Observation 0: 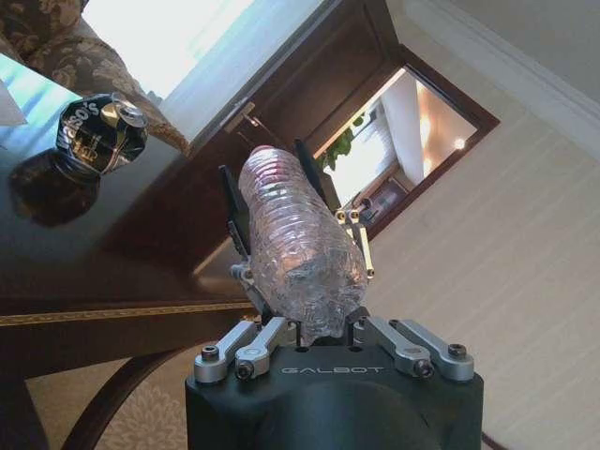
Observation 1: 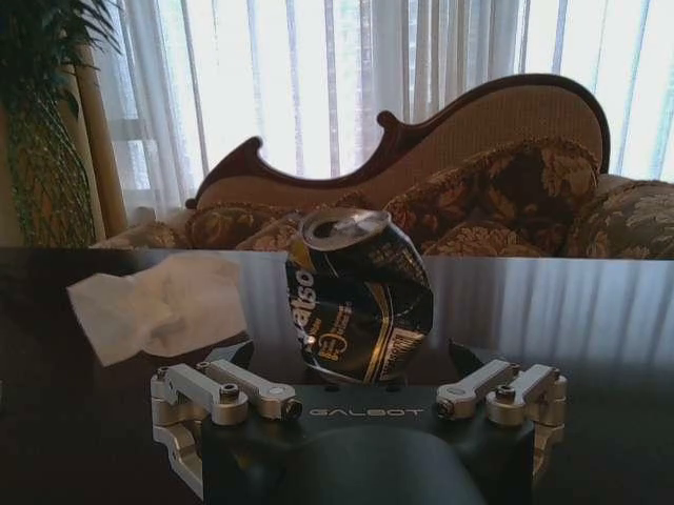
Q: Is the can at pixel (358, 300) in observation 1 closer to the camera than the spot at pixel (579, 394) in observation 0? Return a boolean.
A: True
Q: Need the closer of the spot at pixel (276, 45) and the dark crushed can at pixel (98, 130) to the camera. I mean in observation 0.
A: The dark crushed can at pixel (98, 130).
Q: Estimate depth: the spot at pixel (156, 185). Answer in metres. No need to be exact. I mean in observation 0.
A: 0.7 m.
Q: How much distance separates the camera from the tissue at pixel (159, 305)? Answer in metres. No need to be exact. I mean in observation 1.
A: 0.3 m.
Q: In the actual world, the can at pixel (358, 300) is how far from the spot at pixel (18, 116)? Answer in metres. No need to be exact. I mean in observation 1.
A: 2.1 m.
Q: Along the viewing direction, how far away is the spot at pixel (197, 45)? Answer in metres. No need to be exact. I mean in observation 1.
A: 2.2 m.
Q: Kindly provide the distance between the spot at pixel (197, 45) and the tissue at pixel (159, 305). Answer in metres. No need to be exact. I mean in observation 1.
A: 2.3 m.
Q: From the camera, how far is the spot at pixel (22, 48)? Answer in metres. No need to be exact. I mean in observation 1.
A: 1.6 m.
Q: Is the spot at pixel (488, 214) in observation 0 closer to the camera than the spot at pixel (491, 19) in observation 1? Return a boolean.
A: False
